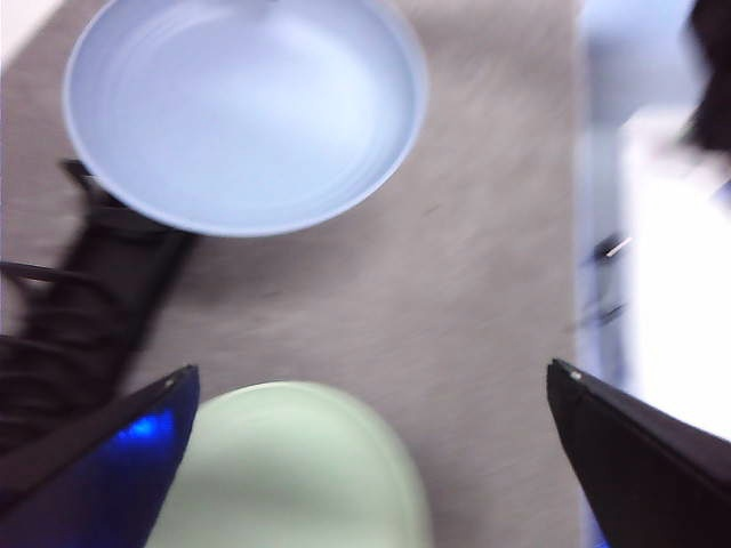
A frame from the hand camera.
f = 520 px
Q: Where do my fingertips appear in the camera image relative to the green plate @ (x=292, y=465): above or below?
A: above
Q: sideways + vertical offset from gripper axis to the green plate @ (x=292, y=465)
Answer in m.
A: left: 0.056 m and down: 0.177 m
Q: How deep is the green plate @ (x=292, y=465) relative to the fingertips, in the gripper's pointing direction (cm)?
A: 17.5 cm
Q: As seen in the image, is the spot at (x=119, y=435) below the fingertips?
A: yes
